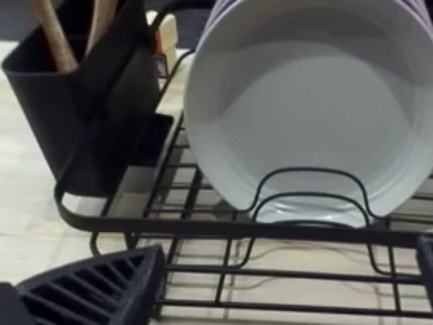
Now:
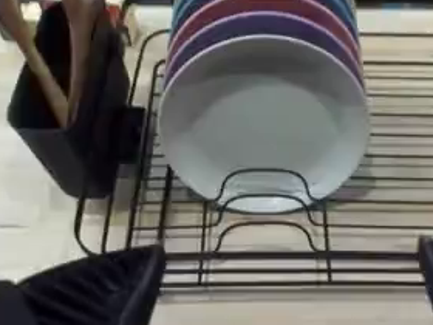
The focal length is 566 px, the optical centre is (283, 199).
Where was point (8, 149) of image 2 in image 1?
[9, 159]
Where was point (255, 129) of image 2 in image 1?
[303, 117]
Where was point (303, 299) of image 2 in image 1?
out of view
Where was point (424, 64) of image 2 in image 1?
out of view
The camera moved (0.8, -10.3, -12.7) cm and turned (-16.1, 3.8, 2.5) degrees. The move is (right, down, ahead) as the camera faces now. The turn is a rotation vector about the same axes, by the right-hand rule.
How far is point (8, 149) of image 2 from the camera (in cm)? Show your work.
In image 1: (9, 159)
Lens distortion: small
Corrected for the turn = (9, 159) rotated by (16.1, -3.8, -2.5) degrees = (-63, 1)
Disparity in y = 1 - 149 = -148 px
Pixels from centre = 1 - 199 = -198 px
Depth = (focal length * move down - pixels from centre * move ahead) / disparity = (566 * (-10.3) - (-198) * (-12.7)) / (-148) = (-5829.8 - 2514.6) / (-148) = -8344.4 / (-148) = 56.4 cm
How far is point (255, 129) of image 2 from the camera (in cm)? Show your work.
In image 1: (303, 117)
Lens distortion: small
Corrected for the turn = (303, 117) rotated by (16.1, -3.8, -2.5) degrees = (258, -57)
Disparity in y = -57 - 129 = -186 px
Pixels from centre = -57 - 199 = -256 px
Depth = (focal length * move down - pixels from centre * move ahead) / disparity = (566 * (-10.3) - (-256) * (-12.7)) / (-186) = (-5829.8 - 3251.2) / (-186) = -9081 / (-186) = 48.8 cm
